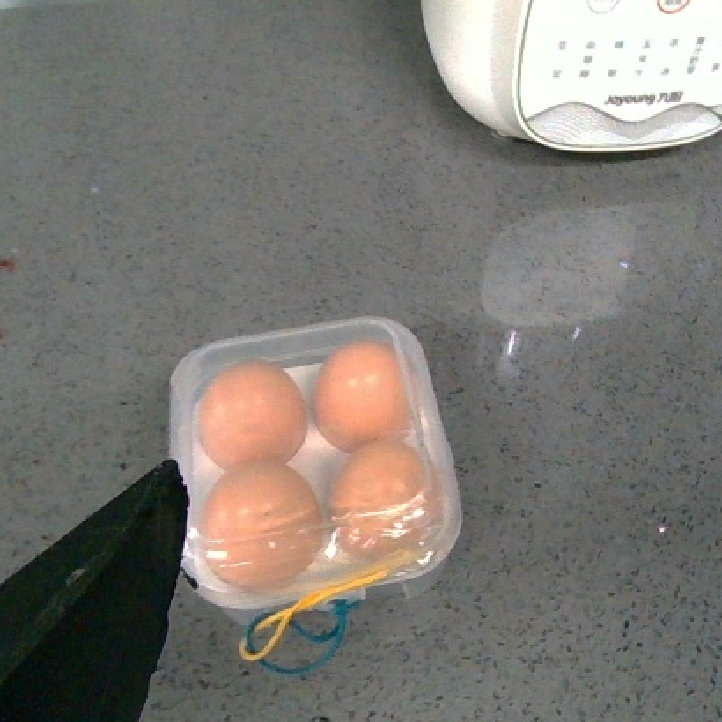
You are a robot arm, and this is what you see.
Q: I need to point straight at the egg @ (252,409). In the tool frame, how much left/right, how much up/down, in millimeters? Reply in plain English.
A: The sideways and vertical offset from the gripper's axis to the egg @ (252,409) is 66 millimeters to the left and 83 millimeters down.
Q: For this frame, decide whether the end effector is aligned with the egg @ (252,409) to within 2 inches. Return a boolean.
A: False
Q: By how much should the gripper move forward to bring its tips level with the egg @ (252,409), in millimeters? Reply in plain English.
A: Ignoring sideways offset, the egg @ (252,409) is ahead of the fingertips along the gripper's axis by 135 millimeters.
